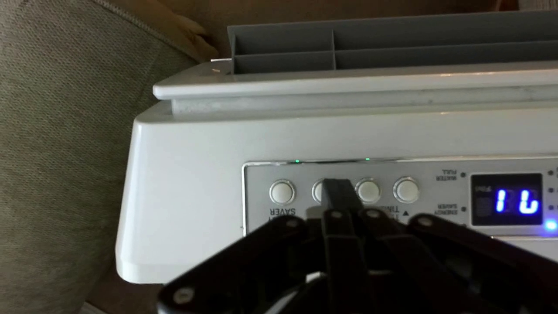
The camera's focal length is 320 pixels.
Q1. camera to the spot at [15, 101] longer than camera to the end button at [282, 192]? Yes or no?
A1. Yes.

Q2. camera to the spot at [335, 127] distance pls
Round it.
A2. 19 centimeters.

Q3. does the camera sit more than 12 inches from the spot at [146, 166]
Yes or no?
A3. No.

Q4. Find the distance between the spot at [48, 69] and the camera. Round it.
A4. 31 centimeters.

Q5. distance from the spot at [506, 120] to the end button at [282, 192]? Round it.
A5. 13 centimeters.

